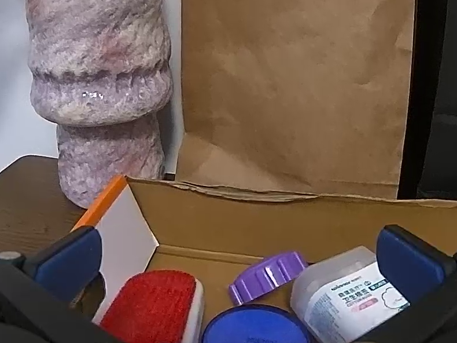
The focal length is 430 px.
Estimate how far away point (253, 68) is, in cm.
35.7
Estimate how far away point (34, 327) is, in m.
0.065
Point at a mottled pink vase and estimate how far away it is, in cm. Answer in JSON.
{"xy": [98, 78], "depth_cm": 32.6}
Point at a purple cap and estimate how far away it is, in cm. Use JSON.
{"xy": [269, 272], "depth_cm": 25.4}
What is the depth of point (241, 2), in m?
0.350
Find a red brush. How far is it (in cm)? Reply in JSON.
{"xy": [153, 307], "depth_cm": 22.2}
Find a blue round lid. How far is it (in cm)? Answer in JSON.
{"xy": [257, 327], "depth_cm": 24.3}
